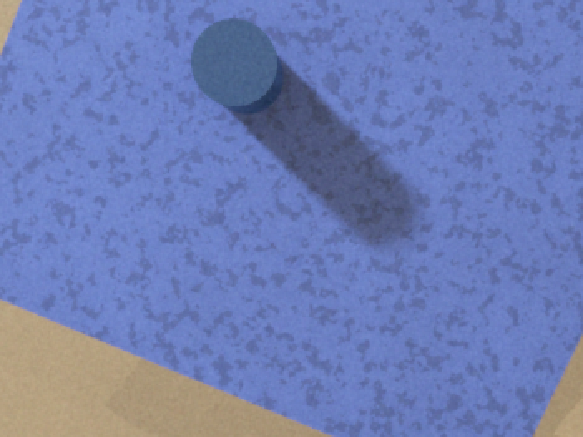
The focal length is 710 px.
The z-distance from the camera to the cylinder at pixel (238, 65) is 33.7 cm.
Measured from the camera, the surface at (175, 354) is 40.5 cm away.
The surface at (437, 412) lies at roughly 40.1 cm from the camera.
